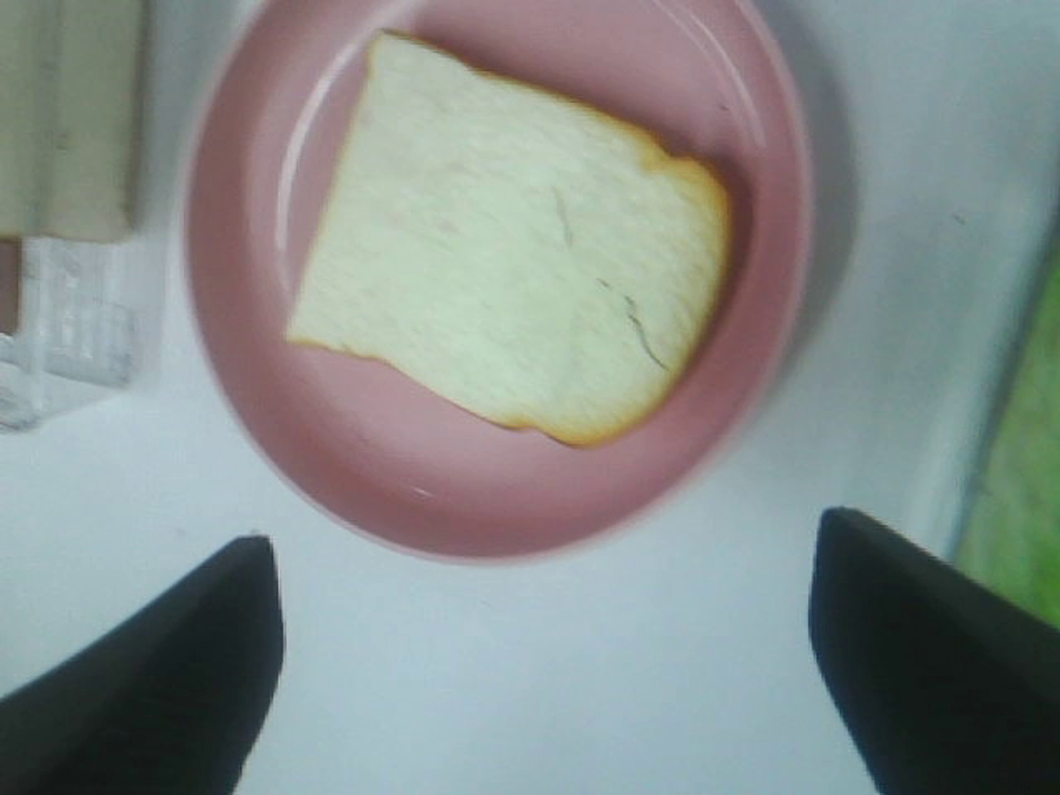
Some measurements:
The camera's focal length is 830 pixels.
Q1. I need the actual distance from the top bread slice near (517, 249) to the plate near (418, 472), not the on-screen one.
A1. Best guess: 9.0 centimetres.

Q2. What's the minimum gripper opening that fits around the top bread slice near (517, 249)?
A2. I'd put it at 12.4 centimetres.

Q3. Which of the plate near (418, 472) and the top bread slice near (517, 249) is the camera farther from?
A3. The plate sits farther back.

